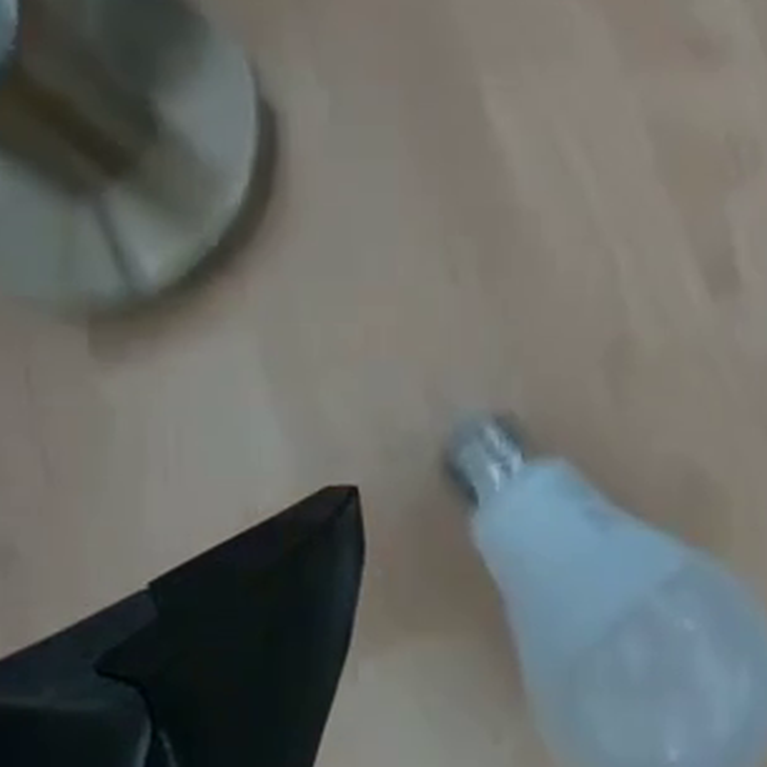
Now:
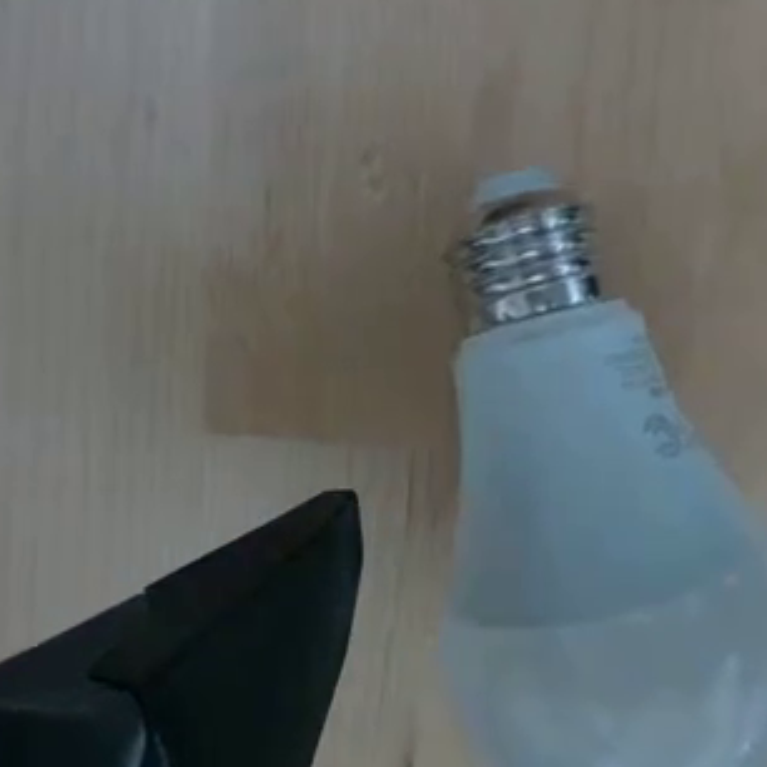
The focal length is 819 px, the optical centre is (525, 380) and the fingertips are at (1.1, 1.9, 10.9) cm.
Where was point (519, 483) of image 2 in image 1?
[531, 580]
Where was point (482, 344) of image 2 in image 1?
[479, 516]
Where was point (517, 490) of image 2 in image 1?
[532, 584]
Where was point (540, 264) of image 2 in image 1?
[491, 455]
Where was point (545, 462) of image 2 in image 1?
[532, 566]
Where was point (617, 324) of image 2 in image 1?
[546, 468]
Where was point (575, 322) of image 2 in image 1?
[520, 478]
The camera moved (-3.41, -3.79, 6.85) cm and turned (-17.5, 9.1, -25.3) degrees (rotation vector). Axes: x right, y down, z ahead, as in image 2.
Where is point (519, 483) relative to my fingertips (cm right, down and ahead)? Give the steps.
Match in image 1: (531, 580)
Lens distortion: small
Corrected for the turn = (531, 580) rotated by (17.5, -9.1, 25.3) degrees = (373, 290)
Parallax in y = 290 - 483 = -193 px
Pixels from centre = 290 - 380 = -90 px
Depth = (focal length * move down - pixels from centre * move ahead) / parallax = (819 * (-3.79) - (-90) * 6.85) / (-193) = (-3104.01 - (-616.5)) / (-193) = -2487.51 / (-193) = 12.9 cm
Right of the camera = (x - centre x) * depth / focal length = (519 - 525) * 12.9 / 819 = -0.1 cm
Down from the camera = (y - centre y) * depth / focal length = (483 - 380) * 12.9 / 819 = 1.6 cm
Offset = (right, down, depth) - fingertips = (-0.1, 1.6, 12.9) - (1.1, 1.9, 10.9) = (-1.2, -0.3, 2.0) cm
Between the fingers? no
